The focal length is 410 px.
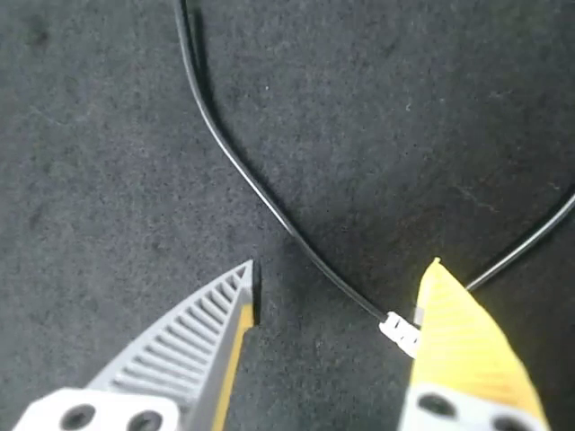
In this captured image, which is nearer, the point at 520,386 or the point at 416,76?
the point at 520,386

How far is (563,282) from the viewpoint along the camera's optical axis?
0.437 feet

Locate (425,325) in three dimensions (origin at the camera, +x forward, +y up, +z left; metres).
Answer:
(0.105, -0.030, -0.038)

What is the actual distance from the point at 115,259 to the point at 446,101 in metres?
0.12

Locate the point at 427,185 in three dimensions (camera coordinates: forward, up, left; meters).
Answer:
(0.134, 0.008, -0.049)

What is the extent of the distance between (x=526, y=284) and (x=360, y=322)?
0.181 ft

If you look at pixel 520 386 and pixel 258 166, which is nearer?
pixel 520 386

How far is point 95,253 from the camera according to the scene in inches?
5.76

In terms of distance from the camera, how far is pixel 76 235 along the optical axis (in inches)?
5.76

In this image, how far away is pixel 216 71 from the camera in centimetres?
13.6

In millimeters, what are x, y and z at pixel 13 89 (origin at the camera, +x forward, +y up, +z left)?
(143, 42, 92)

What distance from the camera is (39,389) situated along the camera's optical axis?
0.15 meters

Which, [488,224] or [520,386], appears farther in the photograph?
[488,224]

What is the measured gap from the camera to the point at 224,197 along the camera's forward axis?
0.14 metres

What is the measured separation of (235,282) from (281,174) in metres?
0.04

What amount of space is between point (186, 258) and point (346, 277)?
0.06 m

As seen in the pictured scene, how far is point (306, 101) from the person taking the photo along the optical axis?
0.14 metres

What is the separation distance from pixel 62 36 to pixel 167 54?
1.47 inches

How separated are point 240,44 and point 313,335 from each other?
101 millimetres

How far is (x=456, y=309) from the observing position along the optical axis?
0.11 metres

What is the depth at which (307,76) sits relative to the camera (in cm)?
13.4
